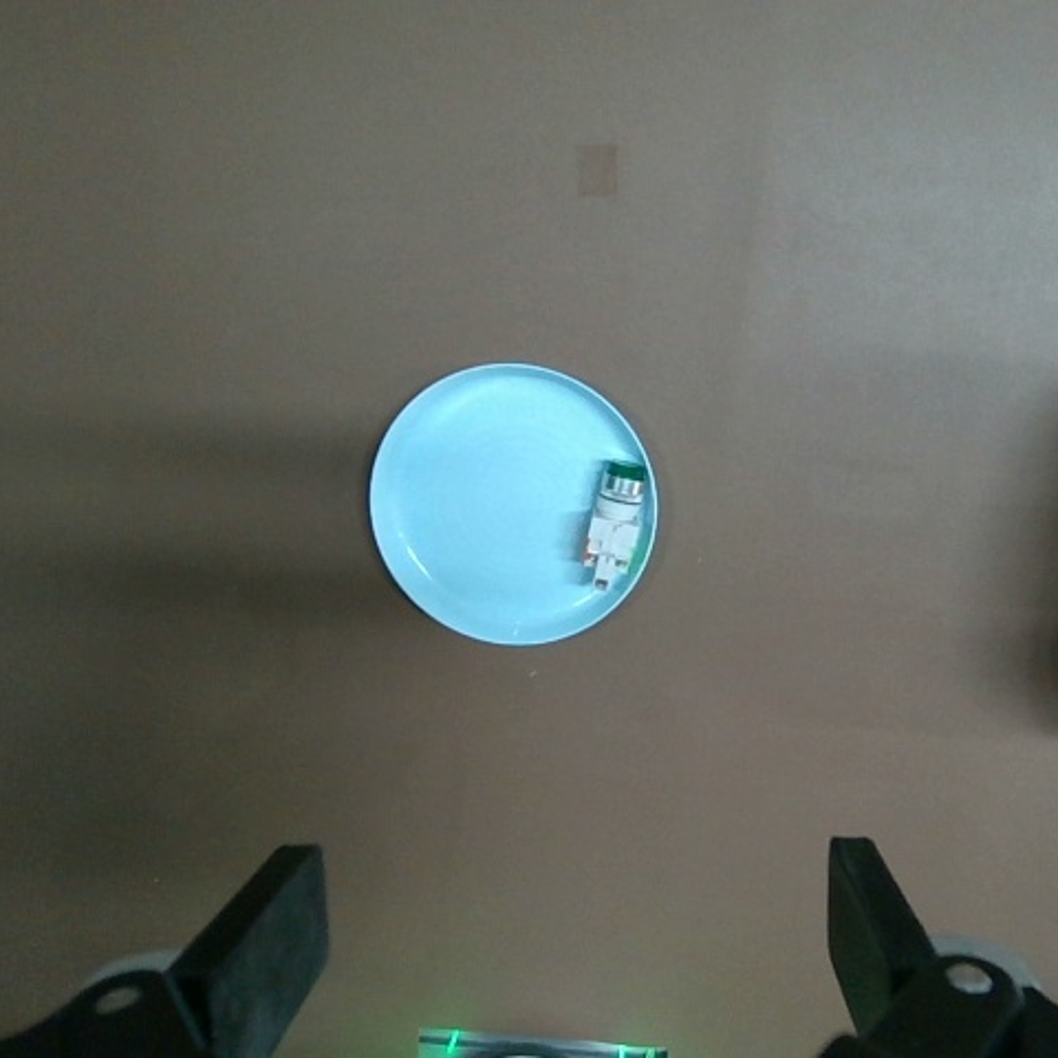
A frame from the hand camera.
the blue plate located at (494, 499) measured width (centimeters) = 19
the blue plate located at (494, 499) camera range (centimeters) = 56
